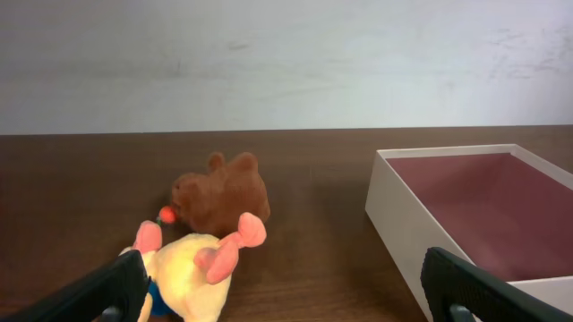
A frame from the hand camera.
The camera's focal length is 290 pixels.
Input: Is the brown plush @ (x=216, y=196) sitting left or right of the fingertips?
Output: left
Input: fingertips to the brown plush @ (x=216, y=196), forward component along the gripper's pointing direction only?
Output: 202 millimetres
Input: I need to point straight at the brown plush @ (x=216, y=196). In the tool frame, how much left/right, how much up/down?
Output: left by 79 millimetres and down by 105 millimetres
